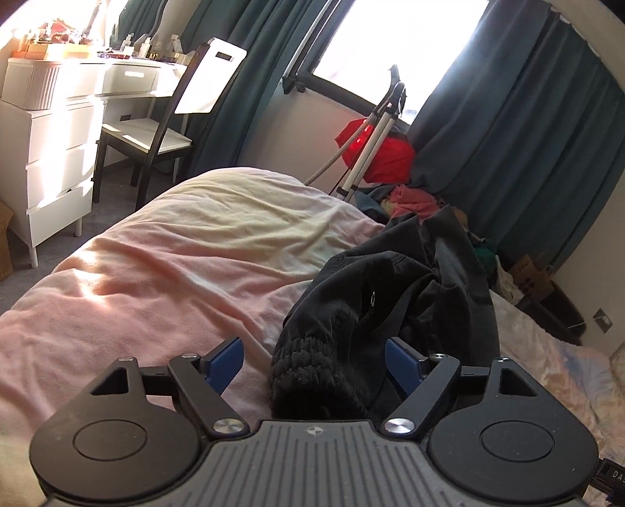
Between the spot at (482, 259) and the spot at (178, 71), the one more in the foreground is the spot at (178, 71).
Of the spot at (94, 114) and the spot at (463, 94), the one nearer the lens is the spot at (94, 114).
The estimated depth of the spot at (475, 204) from the camera is 5 ft.
